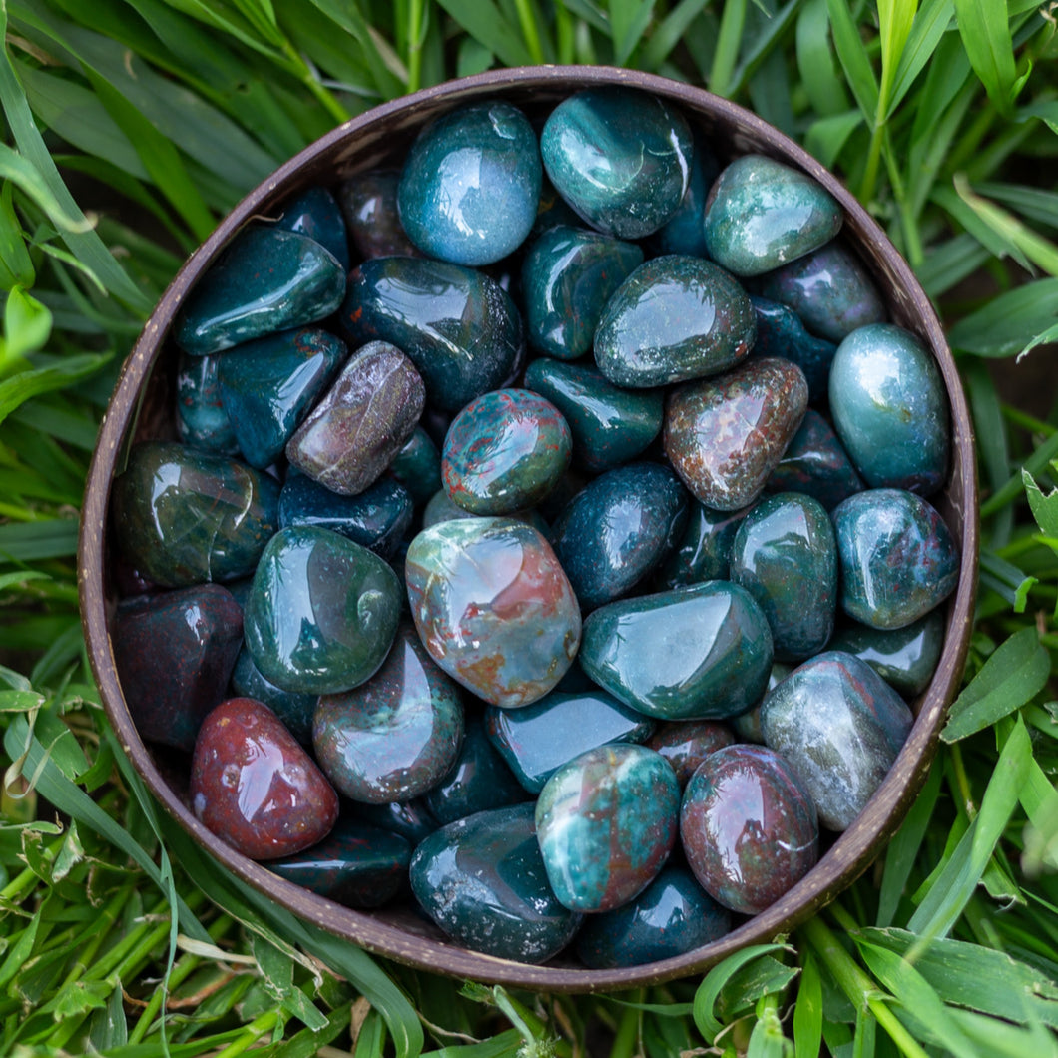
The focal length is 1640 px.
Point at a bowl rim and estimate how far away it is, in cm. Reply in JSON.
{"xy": [395, 935], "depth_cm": 20.9}
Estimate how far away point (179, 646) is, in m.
0.225
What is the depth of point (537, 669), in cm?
21.8
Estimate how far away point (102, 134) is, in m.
0.250
